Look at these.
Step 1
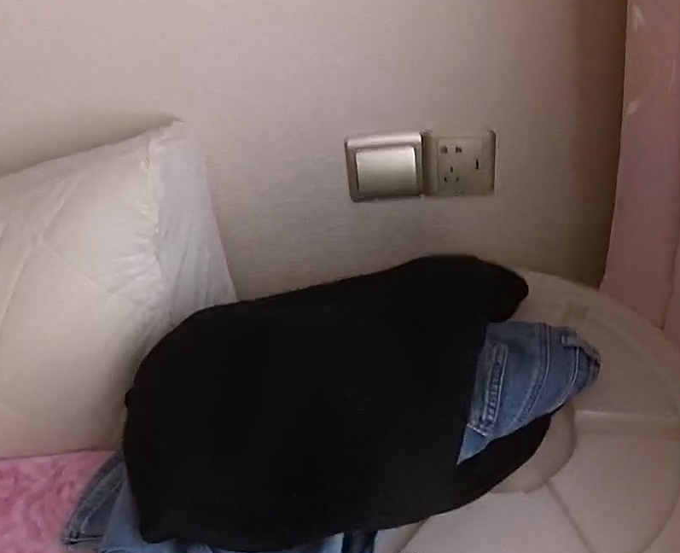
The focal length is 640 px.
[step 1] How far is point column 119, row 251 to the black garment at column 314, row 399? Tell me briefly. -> About 26.7 cm apart.
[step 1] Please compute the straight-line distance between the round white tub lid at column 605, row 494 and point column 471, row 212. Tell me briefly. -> Just about 39.3 cm.
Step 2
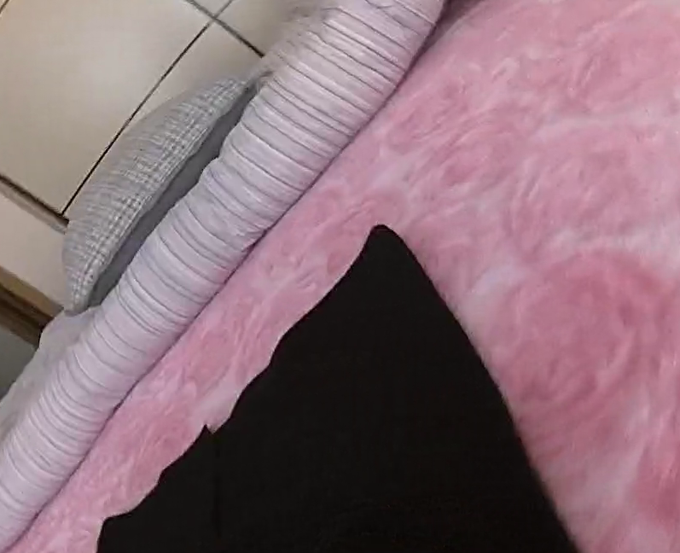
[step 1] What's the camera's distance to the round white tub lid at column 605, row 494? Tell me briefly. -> About 56.5 cm from the camera.
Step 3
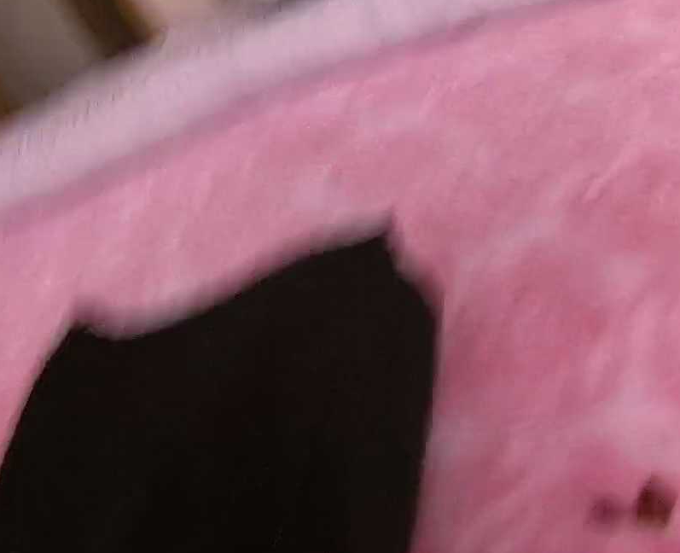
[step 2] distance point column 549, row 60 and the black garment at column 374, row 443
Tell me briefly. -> 36.0 cm
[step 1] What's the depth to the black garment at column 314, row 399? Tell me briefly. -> Its depth is about 55.1 cm.
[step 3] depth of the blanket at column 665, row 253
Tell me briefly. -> Looks like 29.3 cm.
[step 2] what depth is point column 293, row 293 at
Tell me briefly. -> The camera is 61.8 cm from point column 293, row 293.
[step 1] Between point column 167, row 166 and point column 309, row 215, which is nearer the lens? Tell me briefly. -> Point column 167, row 166, it seems.
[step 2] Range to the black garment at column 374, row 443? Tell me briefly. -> 35.1 cm from the camera.
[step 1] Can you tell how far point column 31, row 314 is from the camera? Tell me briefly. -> Roughly 62.7 cm.
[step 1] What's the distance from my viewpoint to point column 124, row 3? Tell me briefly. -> 64.8 cm from the camera.
